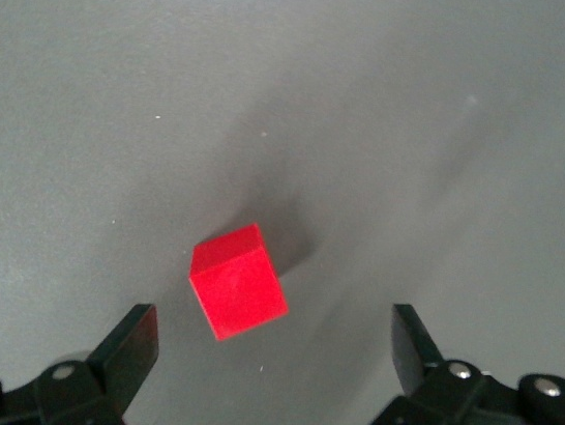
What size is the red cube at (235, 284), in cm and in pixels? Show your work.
True size ≈ 4.6 cm
Endpoints: (218, 238), (252, 327)
Apparent size = √((252 - 218)² + (327 - 238)²) = 95 px
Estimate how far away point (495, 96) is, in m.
0.22
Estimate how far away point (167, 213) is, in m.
0.20
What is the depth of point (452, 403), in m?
0.09
